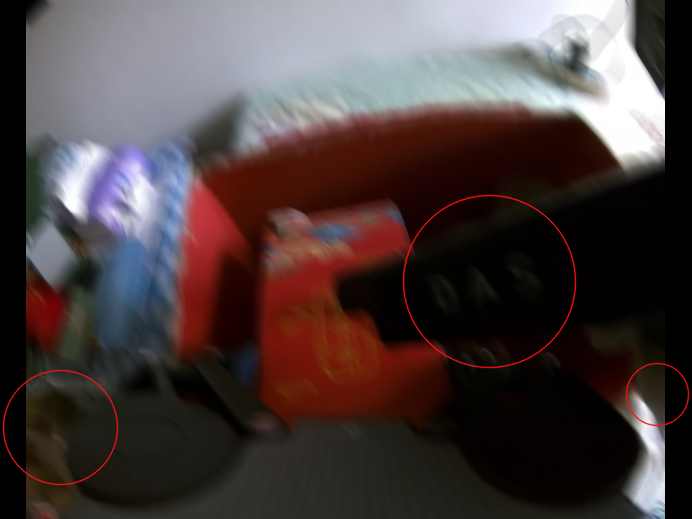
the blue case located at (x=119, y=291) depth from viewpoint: 279 millimetres
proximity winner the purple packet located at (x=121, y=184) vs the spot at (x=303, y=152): the spot at (x=303, y=152)
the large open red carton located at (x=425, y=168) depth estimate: 211 millimetres
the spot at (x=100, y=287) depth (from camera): 287 millimetres
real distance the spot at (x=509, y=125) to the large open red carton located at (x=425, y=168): 75 millimetres
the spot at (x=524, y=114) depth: 172 millimetres
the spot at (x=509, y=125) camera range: 181 millimetres
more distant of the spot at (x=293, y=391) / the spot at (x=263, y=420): the spot at (x=293, y=391)
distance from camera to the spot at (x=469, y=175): 225 millimetres
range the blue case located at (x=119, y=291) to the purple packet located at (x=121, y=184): 194 millimetres
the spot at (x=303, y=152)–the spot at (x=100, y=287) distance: 341 millimetres
